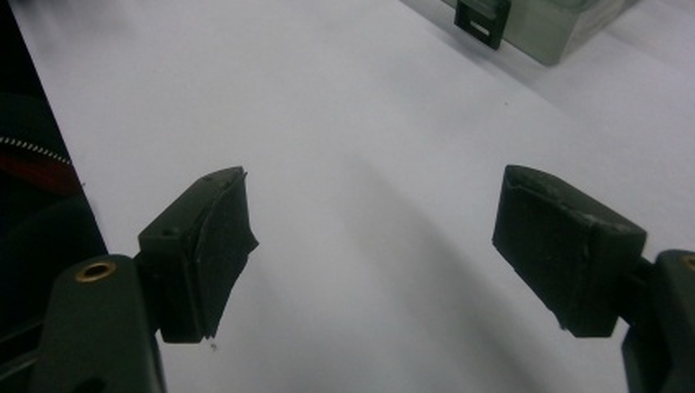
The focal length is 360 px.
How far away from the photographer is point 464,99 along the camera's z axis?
16.6 cm

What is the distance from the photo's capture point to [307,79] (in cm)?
19.3

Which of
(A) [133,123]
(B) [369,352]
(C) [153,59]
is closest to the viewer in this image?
(B) [369,352]

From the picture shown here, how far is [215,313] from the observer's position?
0.079 meters

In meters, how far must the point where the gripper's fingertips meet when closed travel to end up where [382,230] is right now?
0.036

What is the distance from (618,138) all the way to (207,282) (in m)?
0.160

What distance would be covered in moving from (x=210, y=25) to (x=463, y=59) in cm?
16.4

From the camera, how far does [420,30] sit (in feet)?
0.622

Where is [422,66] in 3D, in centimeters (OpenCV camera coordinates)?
(3.8, -6.6, 17.9)

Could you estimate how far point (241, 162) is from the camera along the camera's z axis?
179mm

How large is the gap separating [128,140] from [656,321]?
9.33 inches

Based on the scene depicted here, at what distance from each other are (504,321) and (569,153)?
7.4cm

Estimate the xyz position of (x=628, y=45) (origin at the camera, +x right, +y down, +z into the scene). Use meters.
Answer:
(0.127, -0.068, 0.160)

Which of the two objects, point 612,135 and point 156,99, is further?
point 156,99

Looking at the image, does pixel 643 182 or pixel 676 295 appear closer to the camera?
pixel 676 295

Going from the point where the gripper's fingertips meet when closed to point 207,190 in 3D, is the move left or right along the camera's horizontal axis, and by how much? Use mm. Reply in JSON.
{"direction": "left", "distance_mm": 42}

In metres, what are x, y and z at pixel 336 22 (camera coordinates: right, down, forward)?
(-0.006, -0.101, 0.207)

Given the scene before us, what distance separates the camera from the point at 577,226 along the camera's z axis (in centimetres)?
7.1

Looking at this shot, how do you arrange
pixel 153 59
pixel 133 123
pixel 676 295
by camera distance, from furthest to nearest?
pixel 153 59 → pixel 133 123 → pixel 676 295

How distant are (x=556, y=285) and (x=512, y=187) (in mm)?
25

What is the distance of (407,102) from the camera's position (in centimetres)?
17.2

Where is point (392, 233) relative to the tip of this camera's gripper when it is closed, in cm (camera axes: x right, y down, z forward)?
(1.0, 0.9, 3.3)

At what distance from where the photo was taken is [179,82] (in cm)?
21.6

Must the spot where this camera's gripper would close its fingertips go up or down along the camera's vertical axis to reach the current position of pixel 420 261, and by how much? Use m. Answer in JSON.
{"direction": "down", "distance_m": 0.019}

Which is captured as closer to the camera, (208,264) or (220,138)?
(208,264)

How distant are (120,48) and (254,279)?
0.672ft

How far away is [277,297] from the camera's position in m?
0.145
